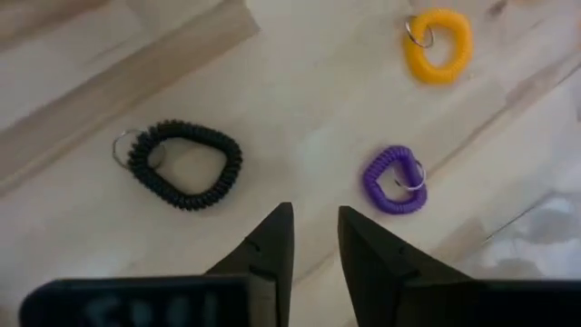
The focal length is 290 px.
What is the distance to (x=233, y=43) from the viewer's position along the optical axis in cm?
16.0

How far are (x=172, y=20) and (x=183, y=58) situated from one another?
19 mm

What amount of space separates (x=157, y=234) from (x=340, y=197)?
113 mm

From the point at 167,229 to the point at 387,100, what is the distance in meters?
0.157

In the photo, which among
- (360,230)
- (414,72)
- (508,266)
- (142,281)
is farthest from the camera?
(508,266)

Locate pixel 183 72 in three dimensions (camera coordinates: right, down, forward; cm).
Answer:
(-5.8, -5.0, 15.5)

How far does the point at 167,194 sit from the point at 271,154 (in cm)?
6.2

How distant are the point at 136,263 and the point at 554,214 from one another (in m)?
0.336

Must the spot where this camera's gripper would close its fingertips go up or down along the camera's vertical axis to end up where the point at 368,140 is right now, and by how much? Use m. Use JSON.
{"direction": "up", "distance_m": 0.036}

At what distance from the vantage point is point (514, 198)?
0.243 metres

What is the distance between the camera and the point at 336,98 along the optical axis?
18.3 centimetres

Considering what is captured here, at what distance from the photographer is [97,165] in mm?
149

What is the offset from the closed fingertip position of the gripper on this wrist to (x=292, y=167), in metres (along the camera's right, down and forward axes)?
(-0.010, -0.018, 0.071)

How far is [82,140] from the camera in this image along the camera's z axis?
145 mm

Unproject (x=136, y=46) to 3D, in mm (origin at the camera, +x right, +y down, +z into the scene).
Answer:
(-79, -60, 147)

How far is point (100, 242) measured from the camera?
15.4cm

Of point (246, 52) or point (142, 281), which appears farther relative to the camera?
point (246, 52)

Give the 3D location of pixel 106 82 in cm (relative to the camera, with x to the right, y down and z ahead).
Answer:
(-9.3, -4.2, 14.5)

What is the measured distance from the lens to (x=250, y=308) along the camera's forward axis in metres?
0.037

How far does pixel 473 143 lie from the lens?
0.221m

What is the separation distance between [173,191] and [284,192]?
0.208ft

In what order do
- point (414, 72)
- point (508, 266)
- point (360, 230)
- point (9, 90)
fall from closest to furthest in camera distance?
point (360, 230) → point (9, 90) → point (414, 72) → point (508, 266)

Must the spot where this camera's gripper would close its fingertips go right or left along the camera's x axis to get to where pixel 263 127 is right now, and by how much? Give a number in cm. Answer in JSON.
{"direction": "left", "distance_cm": 2.7}

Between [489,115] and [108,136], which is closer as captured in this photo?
[108,136]

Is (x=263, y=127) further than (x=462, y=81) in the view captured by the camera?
No

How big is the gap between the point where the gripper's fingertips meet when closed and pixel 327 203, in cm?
8.3

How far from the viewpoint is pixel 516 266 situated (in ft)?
0.838
